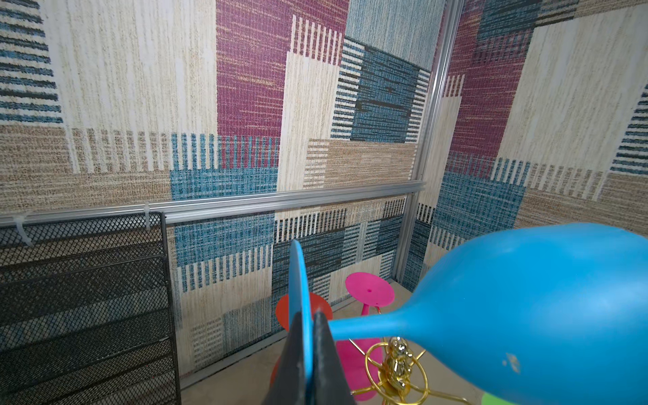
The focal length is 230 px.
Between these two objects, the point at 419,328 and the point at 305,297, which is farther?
the point at 419,328

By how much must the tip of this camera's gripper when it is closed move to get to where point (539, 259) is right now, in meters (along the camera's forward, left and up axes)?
(0.000, -0.096, 0.026)

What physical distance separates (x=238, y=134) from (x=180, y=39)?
0.160m

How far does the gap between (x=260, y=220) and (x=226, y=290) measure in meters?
0.175

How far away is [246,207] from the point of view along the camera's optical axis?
0.455 m

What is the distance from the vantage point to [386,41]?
23.16 inches

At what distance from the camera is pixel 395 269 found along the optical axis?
3.105 ft

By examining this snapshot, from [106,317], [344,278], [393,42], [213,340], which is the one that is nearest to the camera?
[106,317]

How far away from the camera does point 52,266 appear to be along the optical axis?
0.319 meters

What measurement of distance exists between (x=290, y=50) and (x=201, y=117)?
0.701ft

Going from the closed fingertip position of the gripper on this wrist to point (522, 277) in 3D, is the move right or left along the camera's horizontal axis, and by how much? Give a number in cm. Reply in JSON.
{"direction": "right", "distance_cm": 8.7}

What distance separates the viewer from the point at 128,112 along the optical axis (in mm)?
346

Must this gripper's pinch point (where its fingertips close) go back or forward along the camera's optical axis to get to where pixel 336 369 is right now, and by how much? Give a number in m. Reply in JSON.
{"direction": "back", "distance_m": 0.027}

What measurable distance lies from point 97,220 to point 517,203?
0.925 metres

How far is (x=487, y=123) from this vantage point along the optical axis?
657mm

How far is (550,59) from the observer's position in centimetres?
54.2

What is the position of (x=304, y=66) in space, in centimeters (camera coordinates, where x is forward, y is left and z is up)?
(48.0, 1.3, 25.6)

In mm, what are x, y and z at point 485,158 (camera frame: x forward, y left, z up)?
(670, -517, 103)

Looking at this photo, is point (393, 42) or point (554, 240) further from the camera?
point (393, 42)

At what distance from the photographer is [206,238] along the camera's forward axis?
1.575 feet

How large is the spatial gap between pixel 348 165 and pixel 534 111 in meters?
0.482

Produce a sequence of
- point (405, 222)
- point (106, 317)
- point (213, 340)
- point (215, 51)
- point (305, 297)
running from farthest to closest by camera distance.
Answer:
1. point (405, 222)
2. point (213, 340)
3. point (106, 317)
4. point (215, 51)
5. point (305, 297)

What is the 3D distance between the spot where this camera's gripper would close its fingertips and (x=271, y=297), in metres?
0.579

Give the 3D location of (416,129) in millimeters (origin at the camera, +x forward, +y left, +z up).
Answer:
(778, -364, 215)

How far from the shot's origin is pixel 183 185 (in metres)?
0.422

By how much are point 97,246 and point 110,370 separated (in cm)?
21.8
